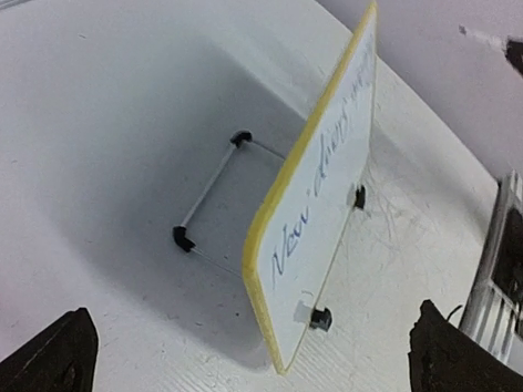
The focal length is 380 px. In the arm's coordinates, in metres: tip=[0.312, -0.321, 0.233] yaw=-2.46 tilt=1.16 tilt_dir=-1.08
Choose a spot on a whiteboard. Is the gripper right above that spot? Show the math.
Whiteboard: at (297, 228)
Where the gripper would land: (139, 370)
Error right in the picture ≈ 0.056 m
Error up in the picture ≈ 0.076 m
Picture right, in the arm's axes = (cos(yaw), sin(yaw)) = (cos(-2.46), sin(-2.46)) = (-0.777, -0.630)
Picture up, in the arm's axes = (-sin(yaw), cos(yaw)) = (0.630, -0.777)
Move = error right × picture right + error up × picture up = 0.056 × (-0.777, -0.630) + 0.076 × (0.630, -0.777) = (0.004, -0.094) m
New position = tip + move = (0.312, -0.321) + (0.004, -0.094) = (0.316, -0.415) m
Distance to move = √(0.004² + (-0.094)²) = 0.094 m
Lined up (within 0.02 m)? 0.094 ≥ 0.02, so no
